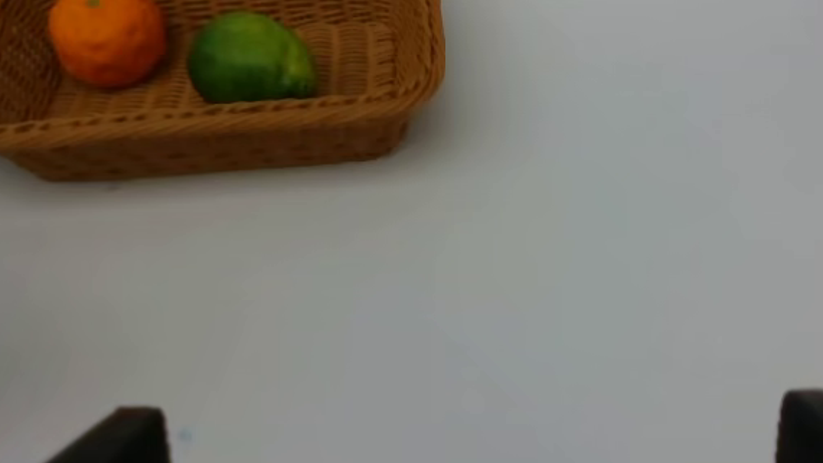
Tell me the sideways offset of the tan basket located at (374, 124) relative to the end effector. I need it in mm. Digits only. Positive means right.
-35
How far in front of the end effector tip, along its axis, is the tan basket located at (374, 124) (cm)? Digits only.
41.3
